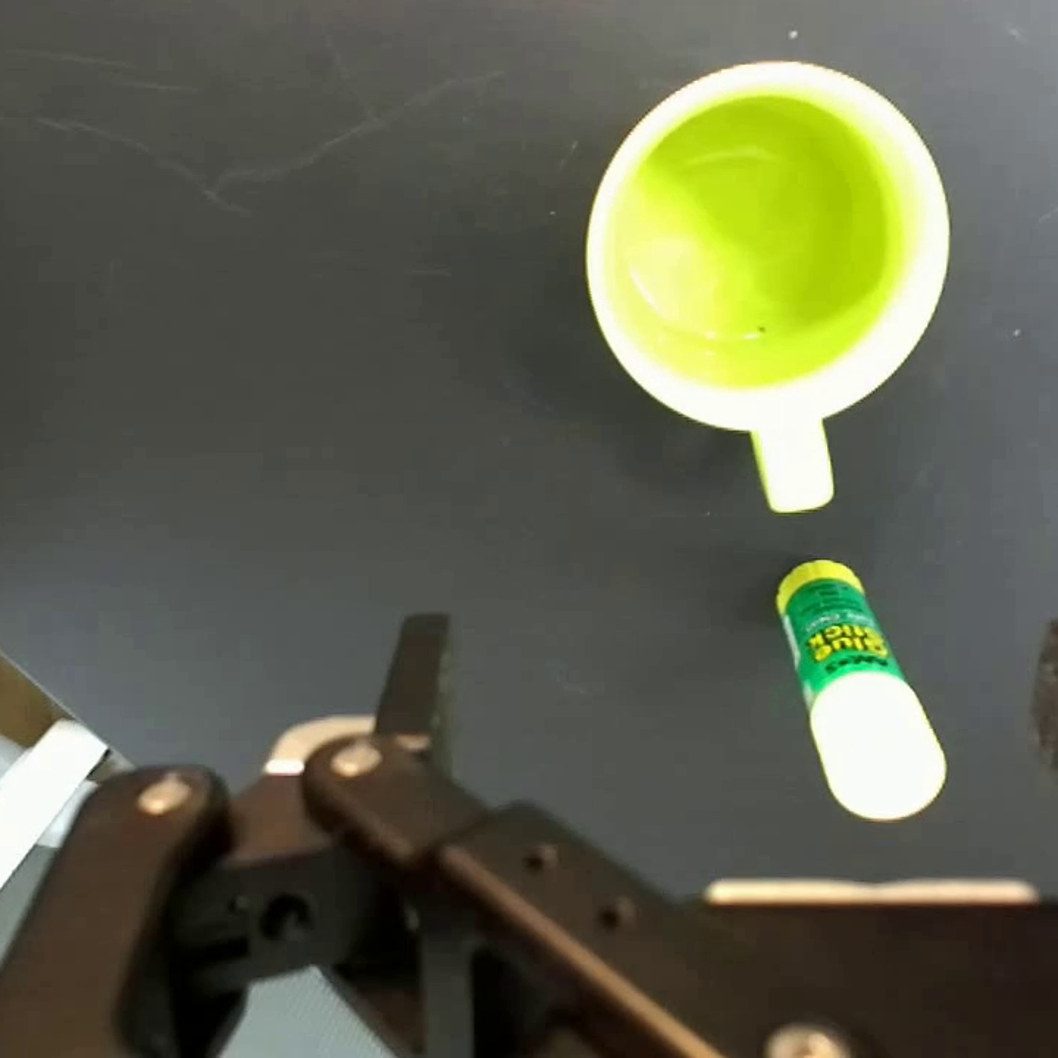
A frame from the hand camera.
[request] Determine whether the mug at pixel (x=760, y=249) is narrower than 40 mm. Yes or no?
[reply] No
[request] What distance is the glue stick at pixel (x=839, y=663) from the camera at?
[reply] I'd estimate 316 mm.
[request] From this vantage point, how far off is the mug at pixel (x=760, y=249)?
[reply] I'd say 344 mm.
